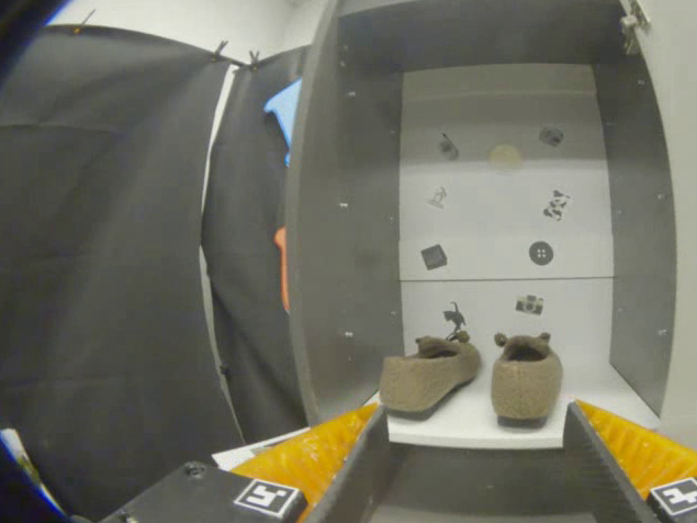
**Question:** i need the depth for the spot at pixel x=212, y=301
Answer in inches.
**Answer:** about 40.6 inches

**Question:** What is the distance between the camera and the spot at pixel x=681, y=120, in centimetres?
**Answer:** about 16.8 centimetres

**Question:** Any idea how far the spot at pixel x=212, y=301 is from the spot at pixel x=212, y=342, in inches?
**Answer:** about 5.3 inches

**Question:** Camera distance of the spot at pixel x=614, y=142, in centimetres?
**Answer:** about 39.6 centimetres

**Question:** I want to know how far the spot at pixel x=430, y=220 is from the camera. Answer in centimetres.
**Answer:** about 56.6 centimetres

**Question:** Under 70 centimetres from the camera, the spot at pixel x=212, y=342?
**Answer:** no

